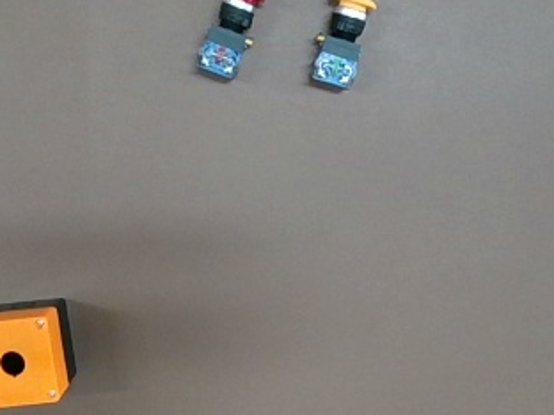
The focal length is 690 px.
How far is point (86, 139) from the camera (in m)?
0.623
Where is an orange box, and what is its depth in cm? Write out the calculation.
Pixel: (22, 360)
Endpoints: (14, 304), (27, 403)
Span in the image = sqrt((27 - 14)^2 + (403 - 304)^2) = 100 px
Physical span ≈ 8.7 cm
Depth = focal length * physical span / span in the image = 690 * 8.7 / 100 = 60.0 cm
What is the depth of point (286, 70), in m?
0.611
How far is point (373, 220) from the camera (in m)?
0.629
